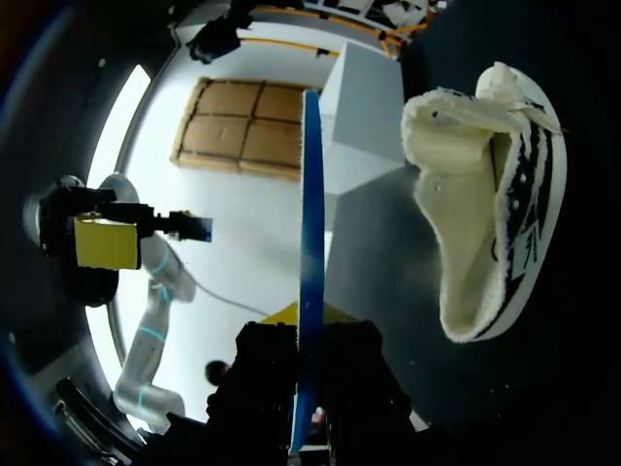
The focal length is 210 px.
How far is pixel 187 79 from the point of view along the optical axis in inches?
53.02

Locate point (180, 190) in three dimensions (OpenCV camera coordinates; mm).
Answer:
(-1008, -307, 1358)

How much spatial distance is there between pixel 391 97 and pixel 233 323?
1622 mm

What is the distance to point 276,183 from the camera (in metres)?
1.474

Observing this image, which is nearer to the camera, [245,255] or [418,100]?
[418,100]

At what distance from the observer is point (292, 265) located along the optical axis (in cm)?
150.4

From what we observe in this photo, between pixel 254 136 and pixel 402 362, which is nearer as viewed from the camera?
pixel 402 362

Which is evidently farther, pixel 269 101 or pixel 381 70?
pixel 269 101

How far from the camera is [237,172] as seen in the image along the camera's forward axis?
1.420 metres

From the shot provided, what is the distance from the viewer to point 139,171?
50.38 inches

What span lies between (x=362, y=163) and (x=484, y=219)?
271mm

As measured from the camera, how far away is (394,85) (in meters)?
0.331

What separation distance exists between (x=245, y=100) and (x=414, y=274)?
5.402ft

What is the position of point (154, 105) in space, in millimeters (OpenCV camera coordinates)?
(-1532, -1229, 1301)

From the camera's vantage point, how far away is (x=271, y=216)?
147.1 cm

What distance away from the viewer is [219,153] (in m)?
1.307

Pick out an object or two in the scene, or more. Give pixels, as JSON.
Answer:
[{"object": "shoe", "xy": [495, 194]}]

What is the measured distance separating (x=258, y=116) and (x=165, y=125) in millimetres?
917
